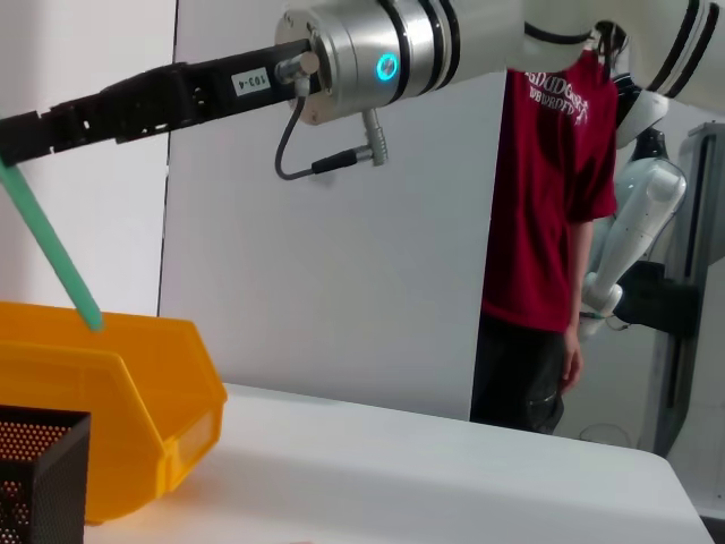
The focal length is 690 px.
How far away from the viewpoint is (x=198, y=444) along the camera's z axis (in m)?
0.523

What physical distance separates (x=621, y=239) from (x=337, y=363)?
1.250 m

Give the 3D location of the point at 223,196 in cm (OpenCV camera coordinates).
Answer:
(-16.4, -9.8, 86.4)

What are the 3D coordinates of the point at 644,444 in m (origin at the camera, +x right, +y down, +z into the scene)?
(0.877, 0.516, 2.115)

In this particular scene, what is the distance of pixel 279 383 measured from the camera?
34.33 inches

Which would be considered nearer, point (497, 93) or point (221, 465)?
point (221, 465)

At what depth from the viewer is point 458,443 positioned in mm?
708

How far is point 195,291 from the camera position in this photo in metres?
0.880

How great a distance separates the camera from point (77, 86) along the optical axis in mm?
686

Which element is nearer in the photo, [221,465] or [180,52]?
[221,465]

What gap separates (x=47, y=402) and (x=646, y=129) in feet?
6.429

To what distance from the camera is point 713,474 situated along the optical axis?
6.293ft

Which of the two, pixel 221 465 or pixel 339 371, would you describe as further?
pixel 339 371

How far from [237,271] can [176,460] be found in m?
0.423

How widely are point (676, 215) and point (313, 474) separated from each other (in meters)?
1.760

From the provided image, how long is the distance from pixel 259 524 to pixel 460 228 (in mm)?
448

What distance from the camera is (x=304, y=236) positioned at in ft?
2.795

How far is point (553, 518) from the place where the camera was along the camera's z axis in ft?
1.792

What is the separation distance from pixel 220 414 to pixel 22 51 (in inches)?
14.18

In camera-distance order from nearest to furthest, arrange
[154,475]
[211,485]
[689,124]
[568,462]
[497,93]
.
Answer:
[154,475]
[211,485]
[568,462]
[497,93]
[689,124]

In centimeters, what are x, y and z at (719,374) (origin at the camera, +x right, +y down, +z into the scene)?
(99.1, 27.1, 189.3)

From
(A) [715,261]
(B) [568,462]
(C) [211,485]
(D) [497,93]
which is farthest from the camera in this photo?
(A) [715,261]

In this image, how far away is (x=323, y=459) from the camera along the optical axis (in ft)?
2.050
